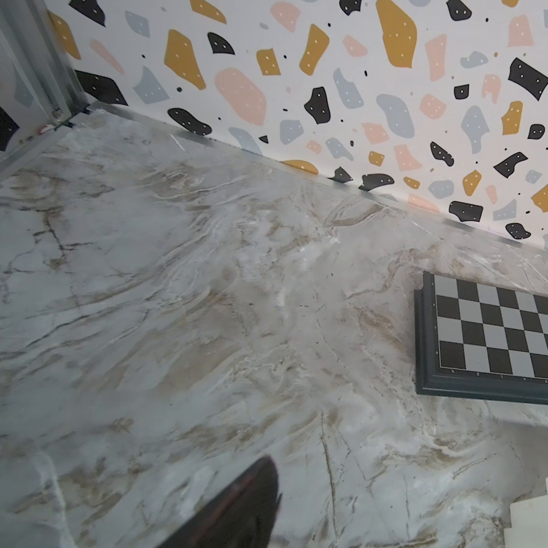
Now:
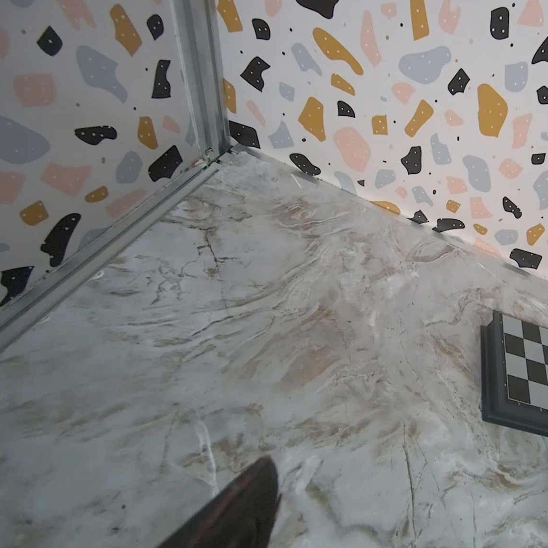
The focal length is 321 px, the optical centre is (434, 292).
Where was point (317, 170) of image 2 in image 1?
[207, 128]
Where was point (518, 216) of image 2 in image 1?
[450, 164]
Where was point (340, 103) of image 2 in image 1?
[211, 36]
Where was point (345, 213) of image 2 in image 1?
[244, 177]
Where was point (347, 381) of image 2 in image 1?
[248, 374]
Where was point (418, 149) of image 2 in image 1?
[321, 91]
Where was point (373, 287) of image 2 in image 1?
[281, 260]
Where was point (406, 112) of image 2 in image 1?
[296, 42]
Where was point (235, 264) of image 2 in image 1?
[91, 250]
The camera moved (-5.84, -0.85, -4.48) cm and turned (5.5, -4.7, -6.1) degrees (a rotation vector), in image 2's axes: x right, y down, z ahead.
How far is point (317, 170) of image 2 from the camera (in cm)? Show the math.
In image 1: (207, 128)
Lens distortion: small, but non-square pixels can throw off triangulation
Depth by eye ≈ 51.9 cm
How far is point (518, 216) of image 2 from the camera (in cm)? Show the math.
In image 1: (450, 164)
Lens distortion: small, but non-square pixels can throw off triangulation
Depth by eye ≈ 52.4 cm
